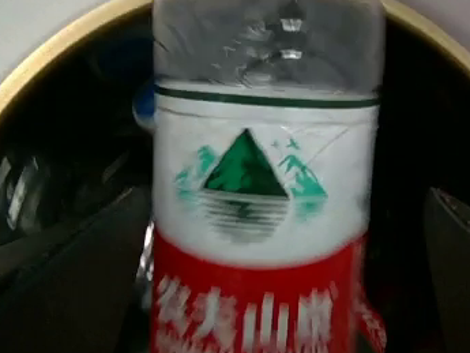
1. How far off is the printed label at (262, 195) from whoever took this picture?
Estimated at 13.5 cm.
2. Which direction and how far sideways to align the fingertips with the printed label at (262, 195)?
For the printed label at (262, 195): 0.5 cm to the left.
